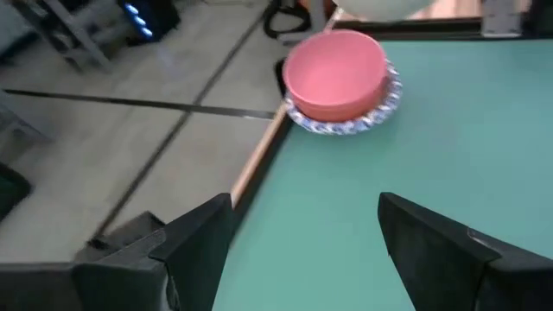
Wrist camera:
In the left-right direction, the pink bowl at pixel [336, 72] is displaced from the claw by 8.1 cm to the right.
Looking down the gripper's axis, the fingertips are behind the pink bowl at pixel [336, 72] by 37.6 cm.
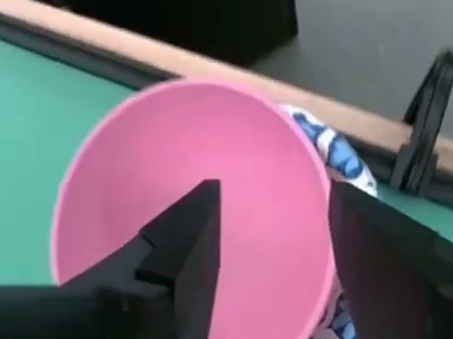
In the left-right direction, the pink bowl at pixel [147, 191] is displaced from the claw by 6.4 cm to the left.
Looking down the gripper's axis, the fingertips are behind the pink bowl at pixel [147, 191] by 13.9 cm.
